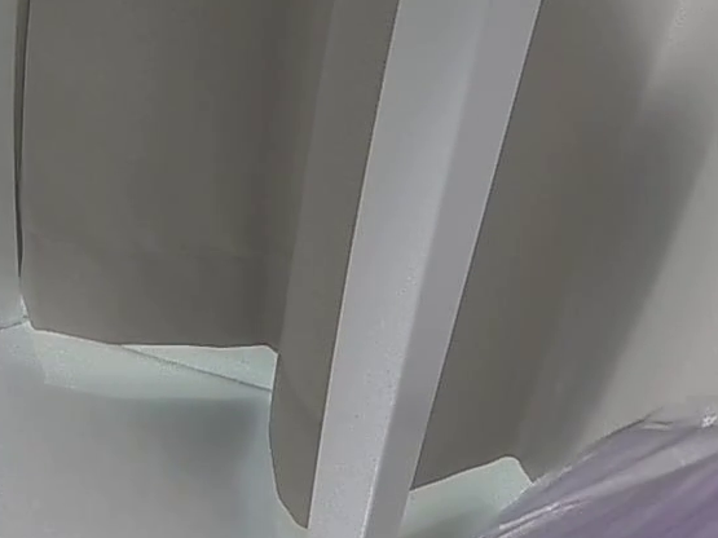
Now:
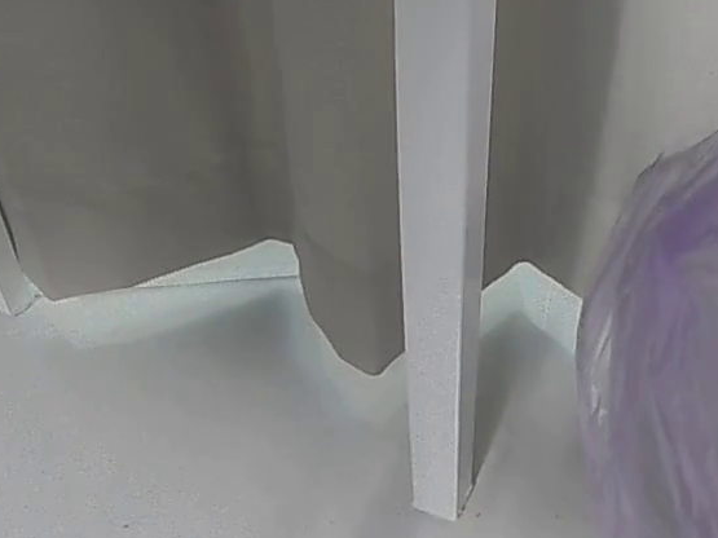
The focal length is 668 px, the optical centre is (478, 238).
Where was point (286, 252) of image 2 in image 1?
[270, 365]
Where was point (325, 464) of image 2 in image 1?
out of view
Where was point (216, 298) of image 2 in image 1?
[192, 385]
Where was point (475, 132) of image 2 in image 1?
[425, 334]
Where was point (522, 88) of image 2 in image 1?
[556, 279]
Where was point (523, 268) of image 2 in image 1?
[504, 465]
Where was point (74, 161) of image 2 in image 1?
[93, 205]
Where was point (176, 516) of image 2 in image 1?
out of view
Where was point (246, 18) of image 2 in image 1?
[299, 124]
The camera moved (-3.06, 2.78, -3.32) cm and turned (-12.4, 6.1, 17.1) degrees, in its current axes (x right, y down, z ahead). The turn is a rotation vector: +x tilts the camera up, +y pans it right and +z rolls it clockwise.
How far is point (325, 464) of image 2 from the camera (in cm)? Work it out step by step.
Same point in image 1: out of view, so can't triangulate
Depth by eye ≈ 36.9 cm
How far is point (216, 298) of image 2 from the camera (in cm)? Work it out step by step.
Same point in image 1: (192, 385)
Lens distortion: too large to triangulate
Depth by eye ≈ 48.6 cm
